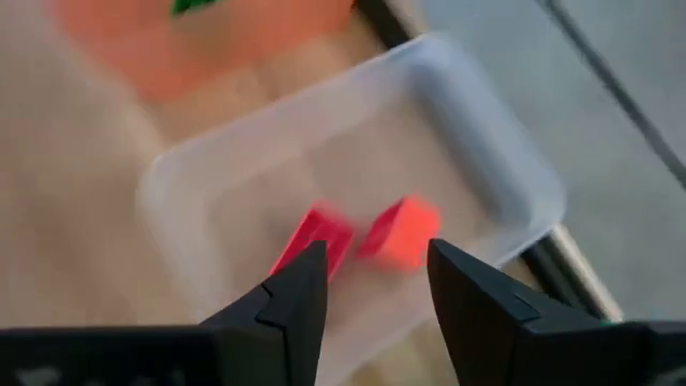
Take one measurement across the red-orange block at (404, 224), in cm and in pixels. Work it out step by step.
Physical size ≈ 3.7 cm
Opposite edges: (387, 265), (417, 197)
Apparent size = √((417 - 387)² + (265 - 197)²) = 74 px
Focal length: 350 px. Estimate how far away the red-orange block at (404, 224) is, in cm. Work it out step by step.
Distance from the camera = focal length × physical size / apparent size = 350 × 3.7 / 74 = 17.5 cm
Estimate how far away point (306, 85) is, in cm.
25.2
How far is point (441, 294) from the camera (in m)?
0.09
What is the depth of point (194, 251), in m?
0.21
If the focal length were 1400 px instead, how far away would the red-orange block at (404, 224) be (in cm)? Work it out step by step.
Distance from the camera = focal length × physical size / apparent size = 1400 × 3.7 / 74 = 70.0 cm
